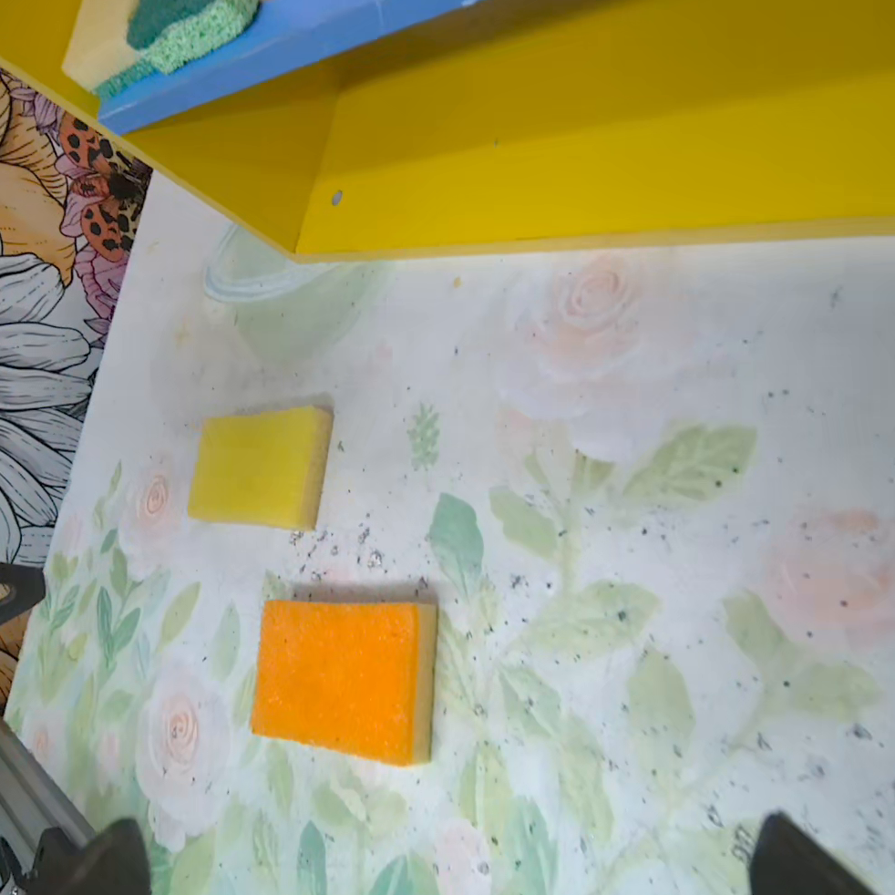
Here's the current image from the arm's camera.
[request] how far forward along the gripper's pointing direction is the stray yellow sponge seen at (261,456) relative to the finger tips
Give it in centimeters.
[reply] around 29.9 centimeters
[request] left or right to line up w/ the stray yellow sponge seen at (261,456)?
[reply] left
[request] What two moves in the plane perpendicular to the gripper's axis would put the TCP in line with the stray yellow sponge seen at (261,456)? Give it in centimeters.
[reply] left by 11.5 centimeters; down by 6.3 centimeters
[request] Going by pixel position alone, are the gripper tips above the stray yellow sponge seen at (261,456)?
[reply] no
